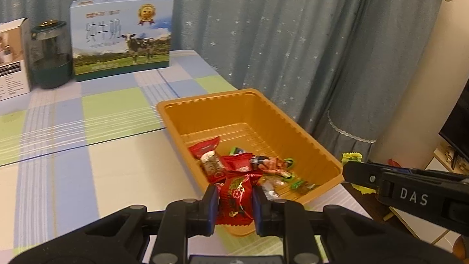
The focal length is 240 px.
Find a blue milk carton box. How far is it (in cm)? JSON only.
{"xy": [121, 37], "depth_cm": 53.8}
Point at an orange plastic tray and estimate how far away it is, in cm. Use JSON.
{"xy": [307, 140], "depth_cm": 39.5}
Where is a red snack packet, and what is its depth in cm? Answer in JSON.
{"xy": [235, 202], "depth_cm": 13.4}
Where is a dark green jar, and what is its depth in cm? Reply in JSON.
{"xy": [50, 55], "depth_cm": 43.7}
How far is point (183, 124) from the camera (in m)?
0.435
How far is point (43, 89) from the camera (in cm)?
47.4
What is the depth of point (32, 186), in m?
0.274
